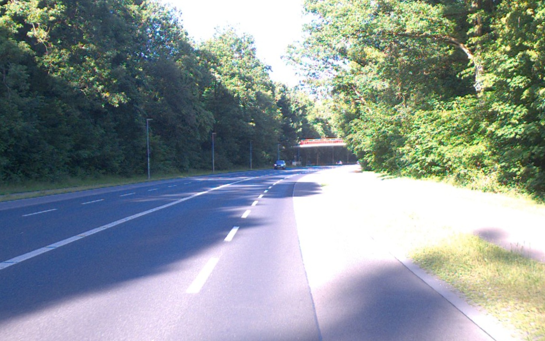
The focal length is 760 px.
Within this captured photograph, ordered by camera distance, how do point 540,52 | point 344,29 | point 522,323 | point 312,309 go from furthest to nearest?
point 344,29
point 540,52
point 312,309
point 522,323

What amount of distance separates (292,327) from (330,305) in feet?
3.75

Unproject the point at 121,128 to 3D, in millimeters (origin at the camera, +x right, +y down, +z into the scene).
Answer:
(-14062, -3752, 71613)

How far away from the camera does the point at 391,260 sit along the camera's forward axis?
12.2 meters

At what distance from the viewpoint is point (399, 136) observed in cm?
5432

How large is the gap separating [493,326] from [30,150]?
4428 centimetres

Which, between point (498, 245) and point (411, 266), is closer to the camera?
point (411, 266)

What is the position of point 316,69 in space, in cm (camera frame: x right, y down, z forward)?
(442, -960, 7568)

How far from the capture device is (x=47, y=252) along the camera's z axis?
13.0 meters

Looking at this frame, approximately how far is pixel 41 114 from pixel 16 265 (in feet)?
131

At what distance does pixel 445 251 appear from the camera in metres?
13.0

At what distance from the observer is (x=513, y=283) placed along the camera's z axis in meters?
9.40

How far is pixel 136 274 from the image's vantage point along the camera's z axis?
10535 mm

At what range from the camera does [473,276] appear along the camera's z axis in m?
10.3

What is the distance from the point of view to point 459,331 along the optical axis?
712 cm

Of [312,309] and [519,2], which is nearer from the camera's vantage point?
[312,309]

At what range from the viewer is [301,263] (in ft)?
38.6

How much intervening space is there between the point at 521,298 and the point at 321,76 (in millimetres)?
71465

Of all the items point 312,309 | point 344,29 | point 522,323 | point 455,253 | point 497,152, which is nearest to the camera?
point 522,323

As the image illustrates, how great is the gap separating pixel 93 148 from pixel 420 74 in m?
26.8

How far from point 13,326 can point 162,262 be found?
4.85 meters

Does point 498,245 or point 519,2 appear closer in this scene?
point 498,245

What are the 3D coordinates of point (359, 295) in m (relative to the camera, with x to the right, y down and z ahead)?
(1.01, 1.39, 8.86)
